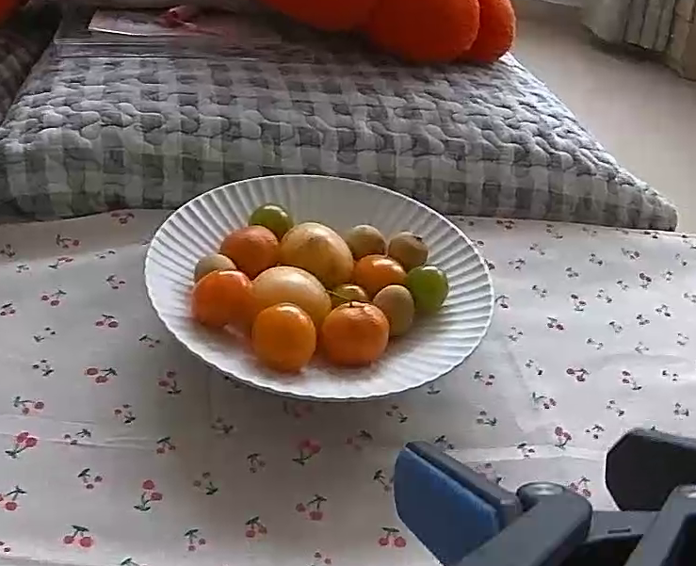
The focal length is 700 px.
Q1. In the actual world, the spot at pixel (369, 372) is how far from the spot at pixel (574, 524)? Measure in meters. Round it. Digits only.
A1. 0.29

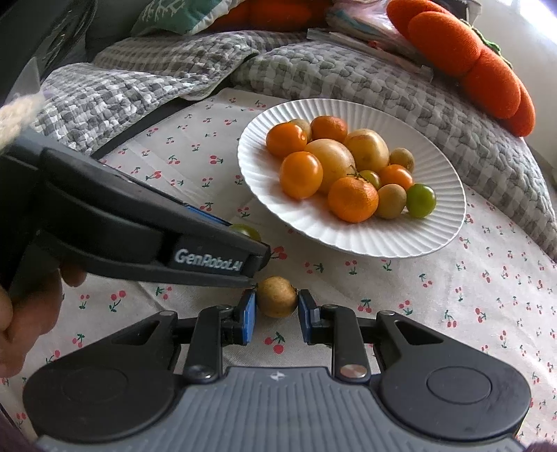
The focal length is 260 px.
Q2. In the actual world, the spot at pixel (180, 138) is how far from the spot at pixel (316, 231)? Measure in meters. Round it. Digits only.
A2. 0.21

